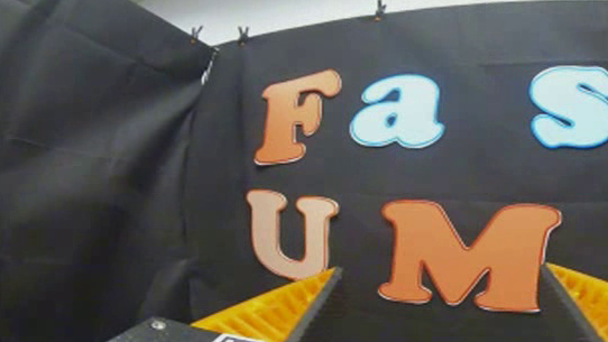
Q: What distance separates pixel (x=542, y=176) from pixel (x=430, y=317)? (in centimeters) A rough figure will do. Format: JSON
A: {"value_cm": 41}
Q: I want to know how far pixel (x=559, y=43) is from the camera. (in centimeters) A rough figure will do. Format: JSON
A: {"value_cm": 62}
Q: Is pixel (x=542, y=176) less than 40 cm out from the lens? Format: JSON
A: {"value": false}
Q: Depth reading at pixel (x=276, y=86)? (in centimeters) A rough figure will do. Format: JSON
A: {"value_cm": 108}
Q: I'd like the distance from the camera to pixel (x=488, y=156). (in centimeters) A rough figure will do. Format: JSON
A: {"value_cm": 67}
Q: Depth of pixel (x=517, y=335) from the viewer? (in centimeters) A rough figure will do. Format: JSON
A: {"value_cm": 56}
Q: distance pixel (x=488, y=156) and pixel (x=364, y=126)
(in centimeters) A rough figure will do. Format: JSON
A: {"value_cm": 31}
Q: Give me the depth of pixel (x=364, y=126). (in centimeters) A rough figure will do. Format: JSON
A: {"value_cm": 86}
